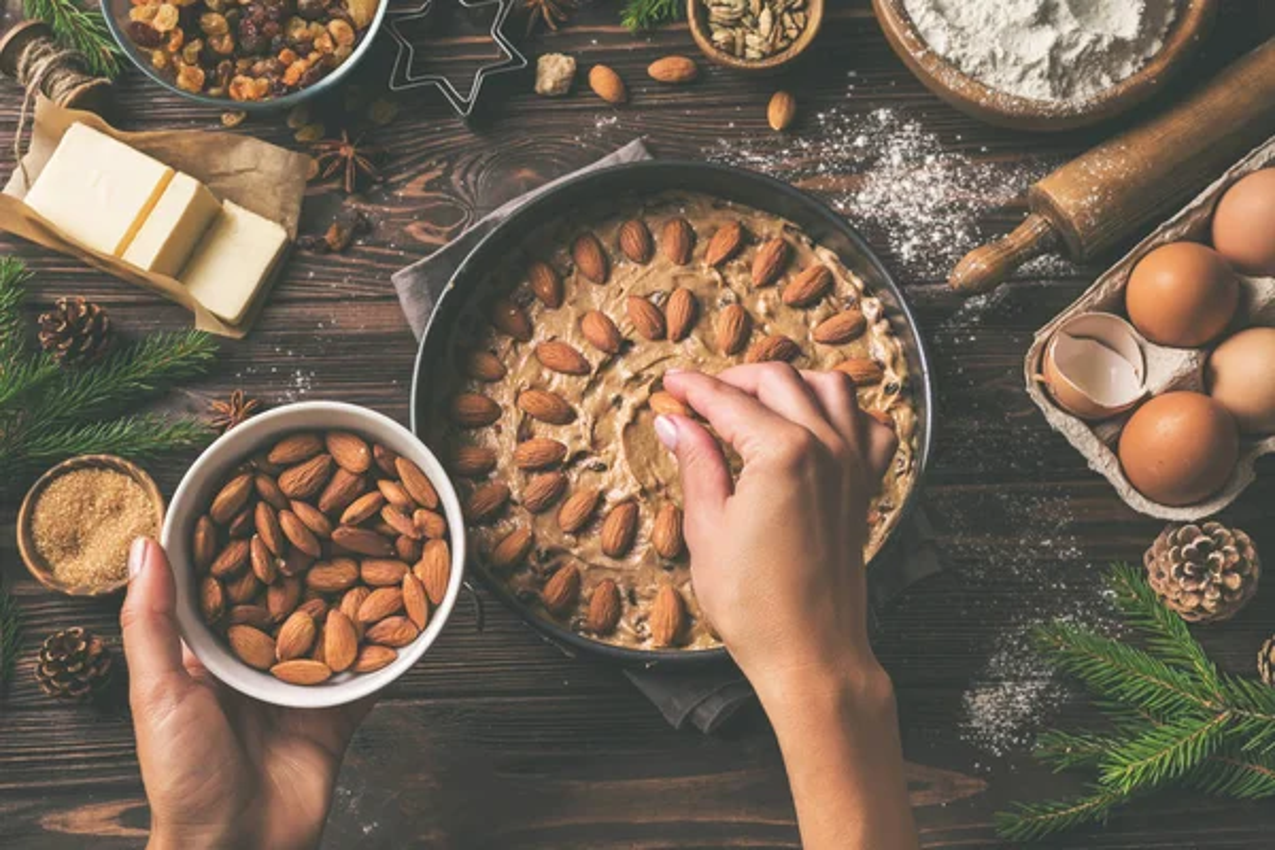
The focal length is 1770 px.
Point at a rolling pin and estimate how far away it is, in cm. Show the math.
Location: (1135, 175)
Edges: (957, 290), (1271, 86)
Span in the image = sqrt((1271 - 957)^2 + (290 - 86)^2) = 374 px
Physical span ≈ 17.5 cm
Distance from the camera = focal length * physical span / span in the image = 1770 * 17.5 / 374 = 82.8 cm
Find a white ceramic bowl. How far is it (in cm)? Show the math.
Location: (200, 500)
Edges: (266, 702), (328, 402)
Span in the image = sqrt((328 - 266)^2 + (702 - 402)^2) = 306 px
Physical span ≈ 12.7 cm
Distance from the camera = focal length * physical span / span in the image = 1770 * 12.7 / 306 = 73.5 cm
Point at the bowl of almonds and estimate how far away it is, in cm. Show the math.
Location: (315, 553)
Edges: (239, 689), (389, 419)
Span in the image = sqrt((389 - 239)^2 + (689 - 419)^2) = 309 px
Physical span ≈ 13.1 cm
Distance from the camera = focal length * physical span / span in the image = 1770 * 13.1 / 309 = 75.0 cm
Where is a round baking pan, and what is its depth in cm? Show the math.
Location: (651, 185)
Edges: (413, 402), (876, 258)
Span in the image = sqrt((876 - 413)^2 + (402 - 258)^2) = 485 px
Physical span ≈ 22.0 cm
Distance from the camera = focal length * physical span / span in the image = 1770 * 22.0 / 485 = 80.3 cm
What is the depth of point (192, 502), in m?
0.730
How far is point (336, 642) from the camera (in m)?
0.740
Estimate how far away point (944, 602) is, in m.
0.847
